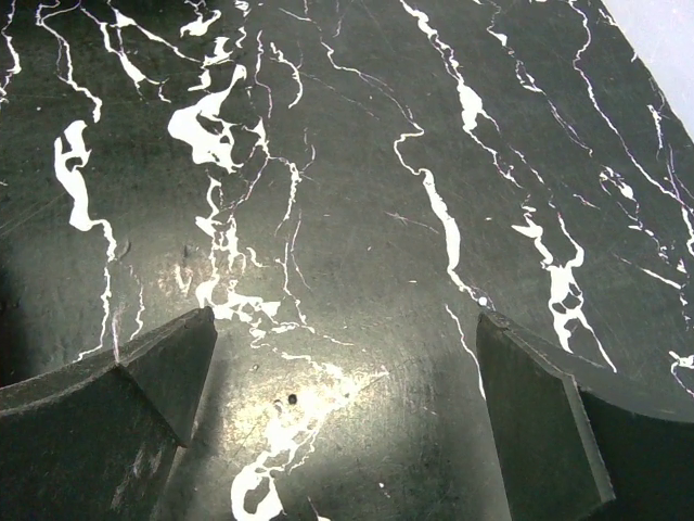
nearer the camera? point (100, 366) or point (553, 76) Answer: Point (100, 366) is nearer the lens.
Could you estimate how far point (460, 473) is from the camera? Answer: The depth is 16.2 centimetres.
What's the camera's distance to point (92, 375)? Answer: I'd estimate 9.2 centimetres.
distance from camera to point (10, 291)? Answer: About 17.2 centimetres from the camera.
